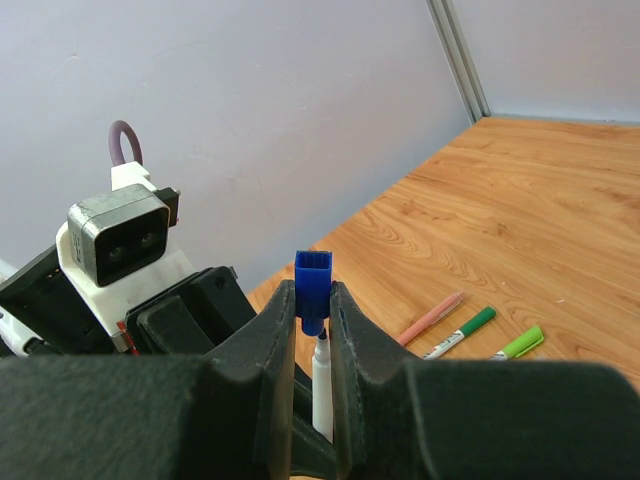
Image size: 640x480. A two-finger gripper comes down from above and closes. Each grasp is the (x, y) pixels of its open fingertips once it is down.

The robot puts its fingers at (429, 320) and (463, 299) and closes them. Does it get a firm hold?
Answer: No

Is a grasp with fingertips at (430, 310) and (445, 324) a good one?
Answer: Yes

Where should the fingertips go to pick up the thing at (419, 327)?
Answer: [[428, 307], [449, 327]]

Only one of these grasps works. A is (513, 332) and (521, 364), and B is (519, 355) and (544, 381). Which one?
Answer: A

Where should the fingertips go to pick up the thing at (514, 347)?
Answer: [[510, 336], [533, 358]]

